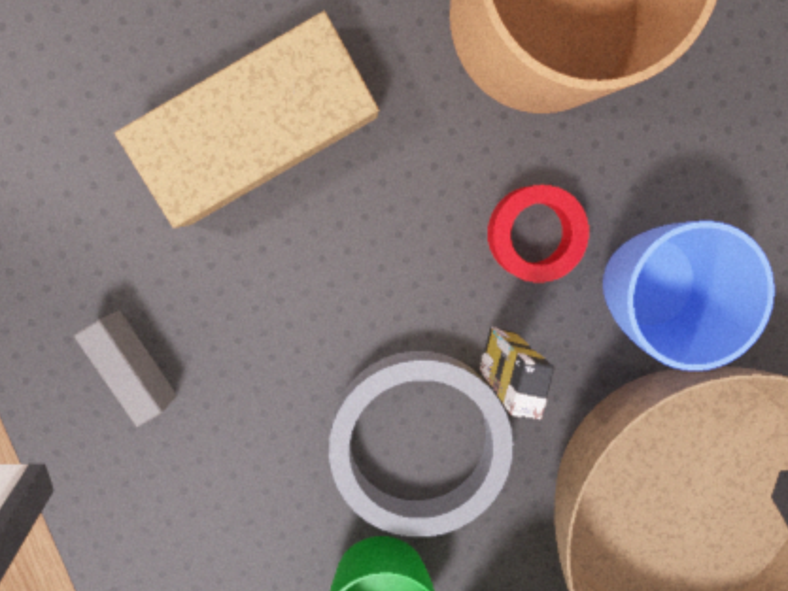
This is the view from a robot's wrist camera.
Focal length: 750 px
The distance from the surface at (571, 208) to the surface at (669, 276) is 73 mm.
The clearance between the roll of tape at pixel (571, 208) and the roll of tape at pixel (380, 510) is 55 mm.
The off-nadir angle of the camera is 8 deg.
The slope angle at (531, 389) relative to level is 0 deg.
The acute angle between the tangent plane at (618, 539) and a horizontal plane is 0 deg.
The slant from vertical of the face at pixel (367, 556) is 5 deg.
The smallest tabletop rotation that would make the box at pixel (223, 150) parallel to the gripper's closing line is 30 deg.
